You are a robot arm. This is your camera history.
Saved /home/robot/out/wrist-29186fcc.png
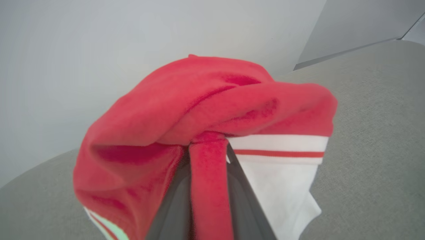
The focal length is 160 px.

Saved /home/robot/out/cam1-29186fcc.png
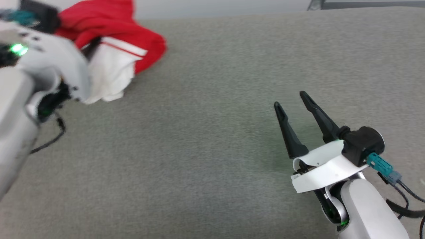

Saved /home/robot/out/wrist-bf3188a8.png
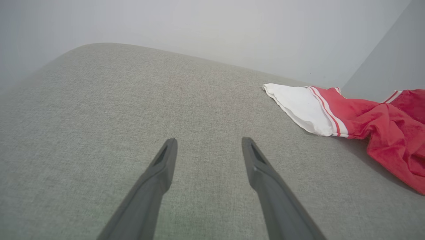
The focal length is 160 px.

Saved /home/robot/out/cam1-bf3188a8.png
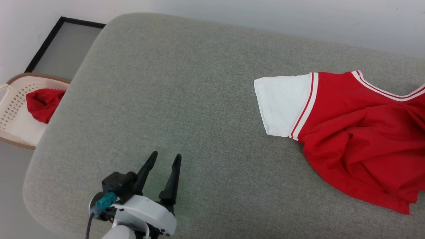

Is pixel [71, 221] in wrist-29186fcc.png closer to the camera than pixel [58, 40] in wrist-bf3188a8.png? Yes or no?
Yes
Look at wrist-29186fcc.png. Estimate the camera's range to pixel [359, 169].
23.0 cm
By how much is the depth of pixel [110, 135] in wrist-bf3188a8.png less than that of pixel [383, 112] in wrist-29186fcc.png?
10.2 cm
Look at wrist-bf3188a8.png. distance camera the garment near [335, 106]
30.2 cm
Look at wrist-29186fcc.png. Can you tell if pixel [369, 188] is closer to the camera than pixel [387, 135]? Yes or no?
Yes
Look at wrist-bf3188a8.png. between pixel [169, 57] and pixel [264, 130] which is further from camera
Pixel [169, 57]
